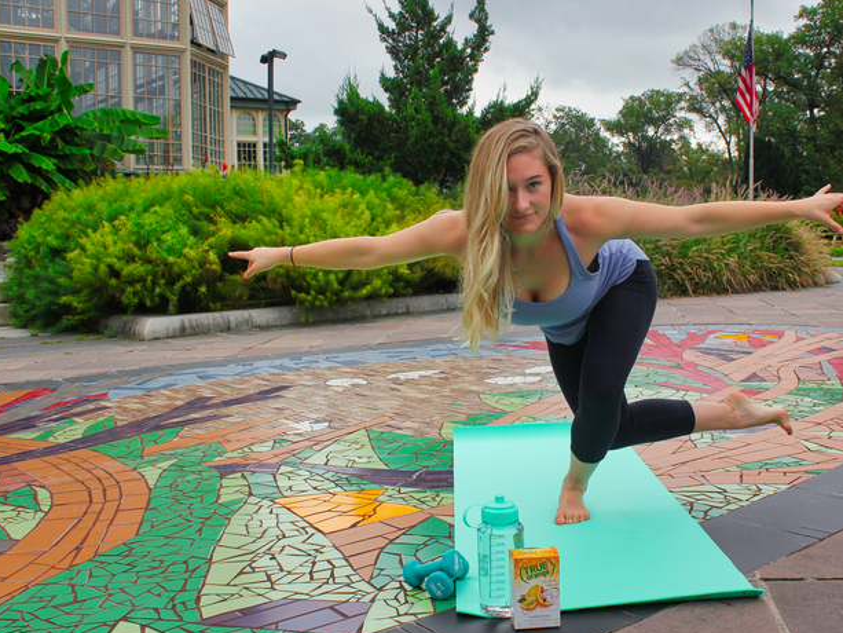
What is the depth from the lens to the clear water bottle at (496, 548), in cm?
197.0
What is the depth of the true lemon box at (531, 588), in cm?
185.4
